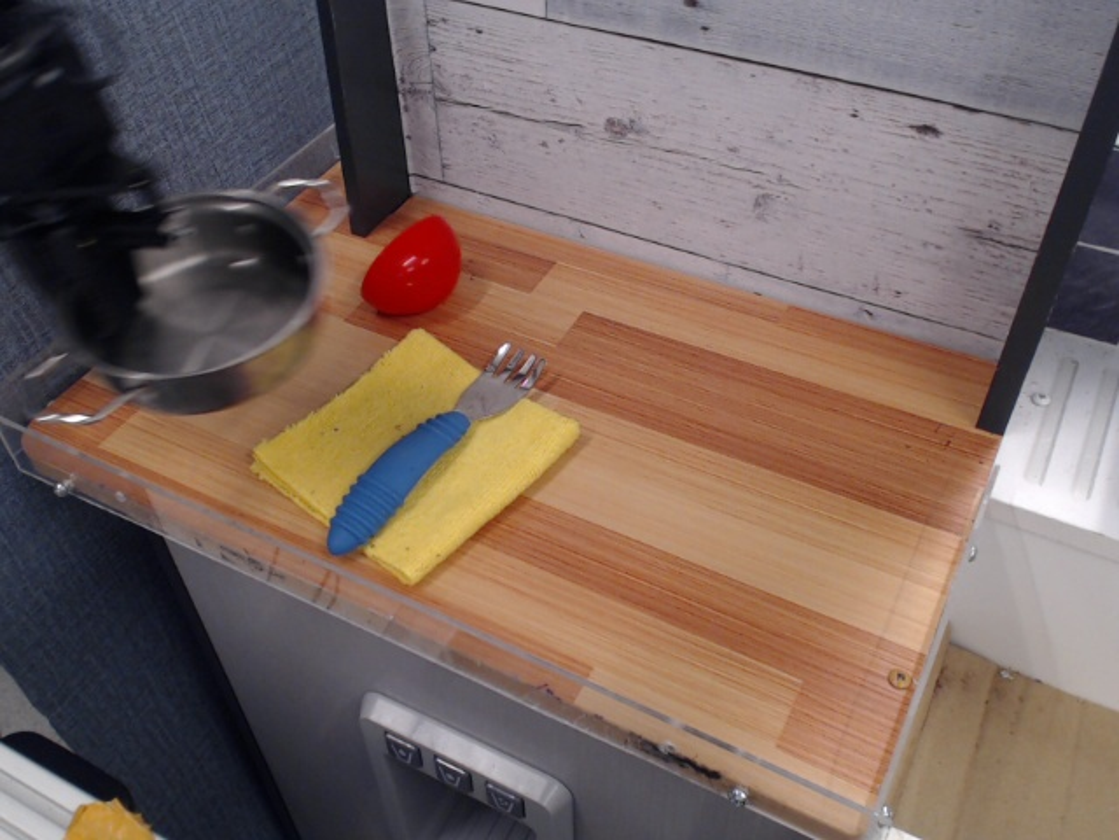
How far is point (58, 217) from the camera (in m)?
0.393
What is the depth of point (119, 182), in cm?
36.7
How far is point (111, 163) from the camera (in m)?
0.378
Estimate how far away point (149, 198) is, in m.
0.372
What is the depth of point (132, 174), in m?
0.370
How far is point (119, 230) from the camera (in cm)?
38.4
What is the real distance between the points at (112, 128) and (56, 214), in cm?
3.8
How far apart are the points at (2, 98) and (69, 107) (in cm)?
3.0
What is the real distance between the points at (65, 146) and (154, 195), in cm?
3.8
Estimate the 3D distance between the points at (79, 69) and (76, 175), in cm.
3.9
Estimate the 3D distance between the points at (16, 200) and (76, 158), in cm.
2.5
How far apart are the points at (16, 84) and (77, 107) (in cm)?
2.8
